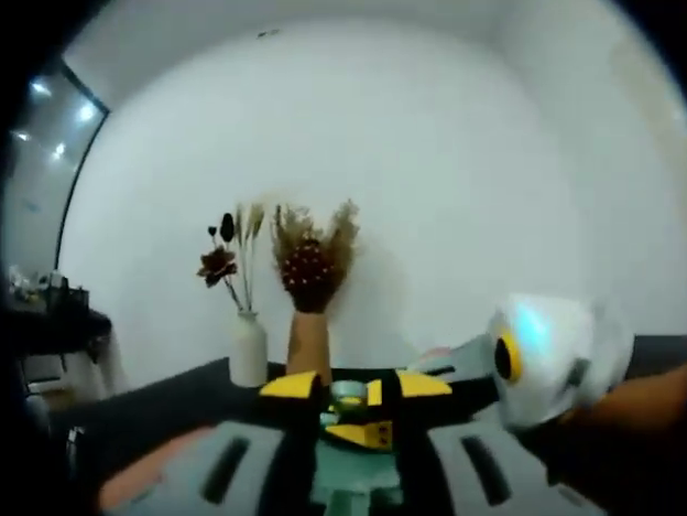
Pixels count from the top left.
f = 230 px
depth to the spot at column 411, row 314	51 centimetres
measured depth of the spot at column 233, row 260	34 centimetres
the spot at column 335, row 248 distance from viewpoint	46 centimetres
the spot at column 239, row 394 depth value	30 centimetres
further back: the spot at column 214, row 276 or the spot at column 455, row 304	The spot at column 455, row 304
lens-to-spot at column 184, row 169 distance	63 centimetres
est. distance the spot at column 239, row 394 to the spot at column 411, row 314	40 centimetres
